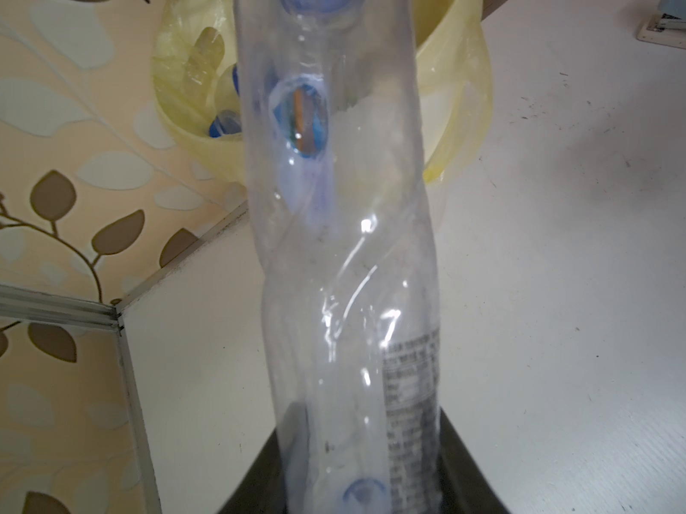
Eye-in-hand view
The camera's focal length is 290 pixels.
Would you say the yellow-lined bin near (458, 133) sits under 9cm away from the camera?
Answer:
no
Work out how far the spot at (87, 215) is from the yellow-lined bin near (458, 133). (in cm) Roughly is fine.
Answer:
54cm
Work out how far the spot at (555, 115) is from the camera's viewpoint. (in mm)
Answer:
412mm
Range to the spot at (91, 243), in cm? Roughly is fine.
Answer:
50cm
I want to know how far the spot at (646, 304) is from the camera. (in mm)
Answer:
308mm
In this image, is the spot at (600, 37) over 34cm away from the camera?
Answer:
yes
